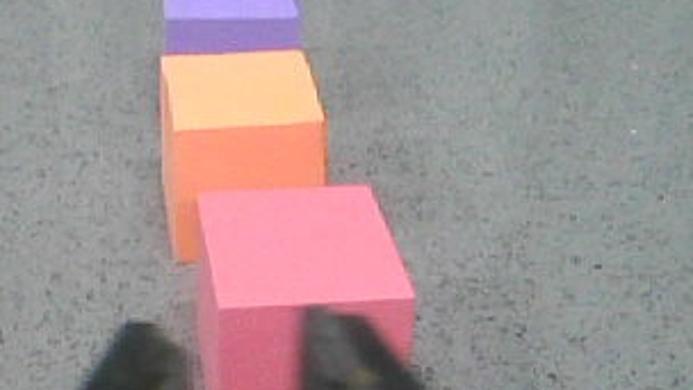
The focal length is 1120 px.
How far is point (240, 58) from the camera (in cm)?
46.2
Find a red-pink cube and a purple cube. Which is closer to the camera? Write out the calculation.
Red-pink cube: pixel (286, 252), depth ≈ 35.0 cm
Purple cube: pixel (224, 7), depth ≈ 50.8 cm
Comparison: 35.0 < 50.8
Closer to the camera: red-pink cube
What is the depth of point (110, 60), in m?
0.593
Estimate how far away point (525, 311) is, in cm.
42.2
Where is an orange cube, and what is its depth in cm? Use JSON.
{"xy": [245, 126], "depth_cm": 41.5}
